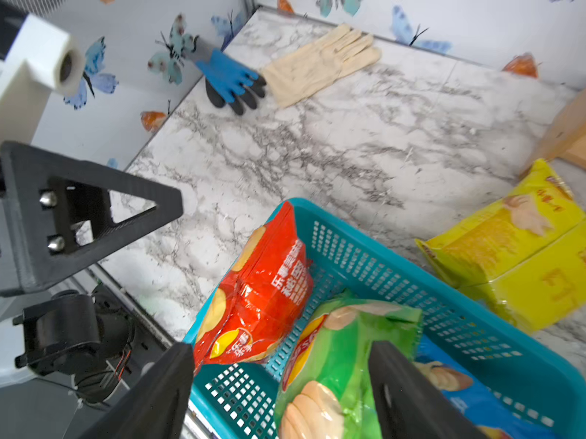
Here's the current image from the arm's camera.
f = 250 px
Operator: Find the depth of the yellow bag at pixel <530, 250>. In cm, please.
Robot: 31.7
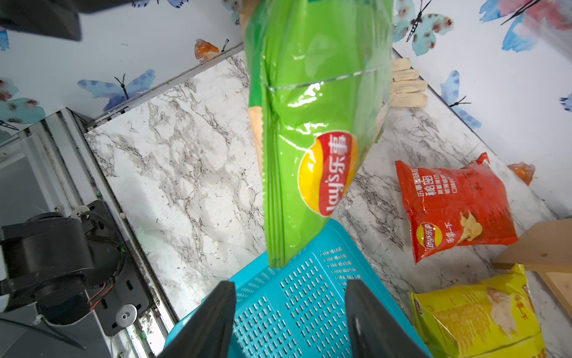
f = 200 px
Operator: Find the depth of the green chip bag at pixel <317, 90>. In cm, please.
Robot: 8.0
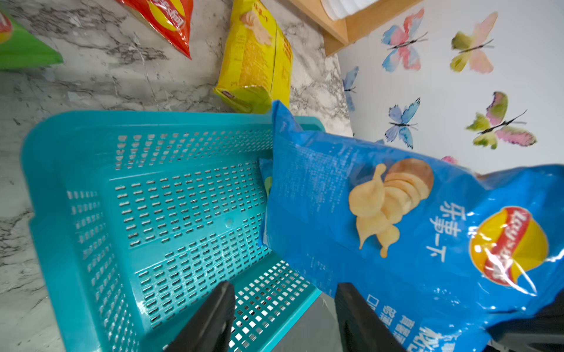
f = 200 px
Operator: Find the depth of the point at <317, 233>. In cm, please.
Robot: 19.8
